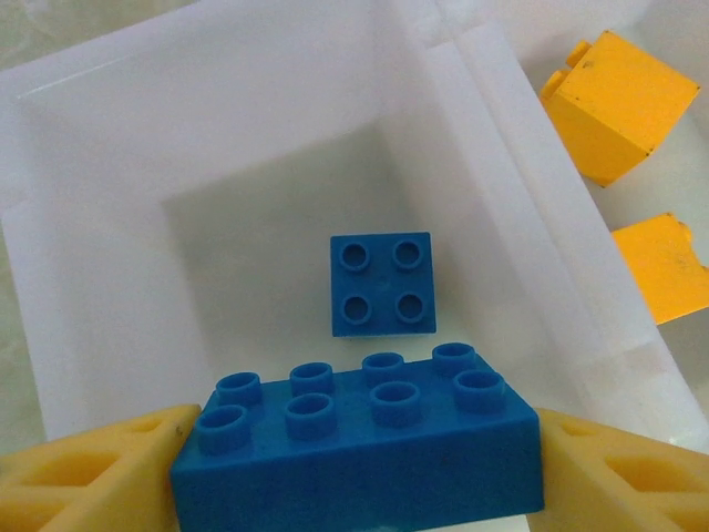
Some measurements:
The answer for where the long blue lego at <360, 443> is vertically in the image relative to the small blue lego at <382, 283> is down.
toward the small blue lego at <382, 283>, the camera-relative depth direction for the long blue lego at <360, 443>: farther
